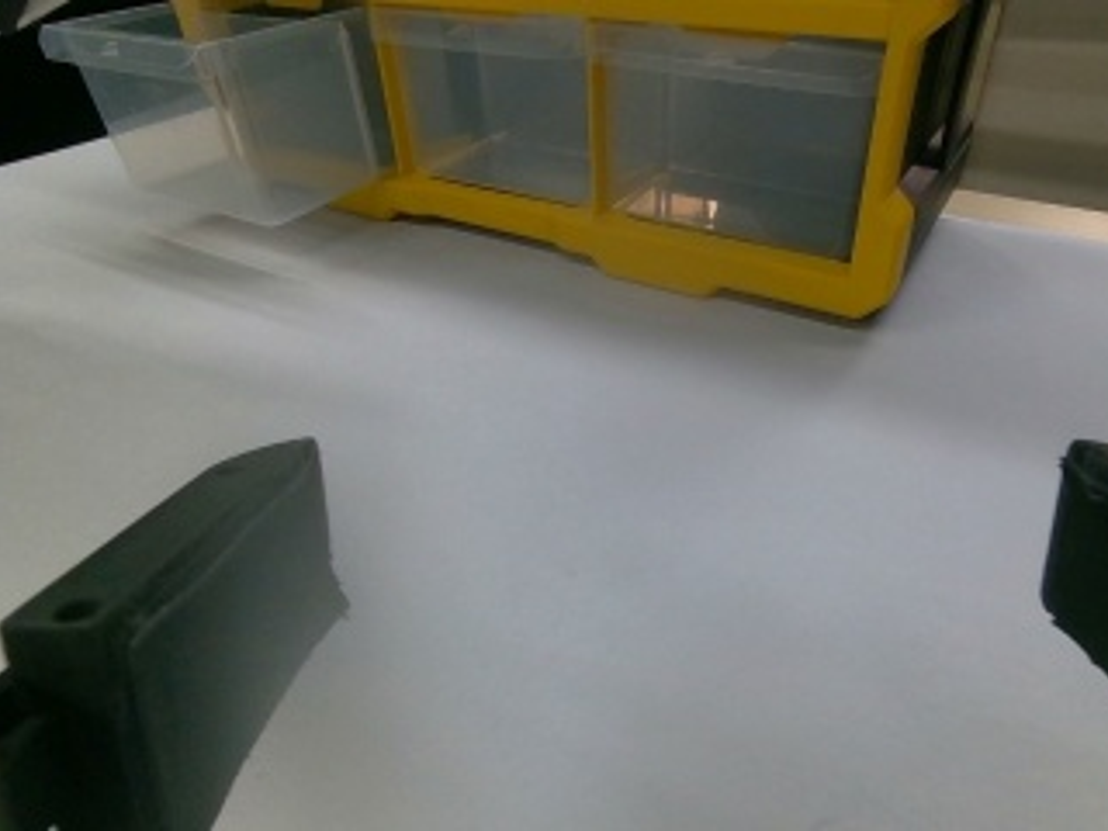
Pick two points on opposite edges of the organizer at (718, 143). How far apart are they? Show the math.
Actual size ~ 39.2 cm
Edges: (126, 159), (960, 159)
Size in the image = 960 - 126 = 834 px
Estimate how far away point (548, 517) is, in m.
0.228
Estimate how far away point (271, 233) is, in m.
0.403
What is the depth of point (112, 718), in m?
0.056
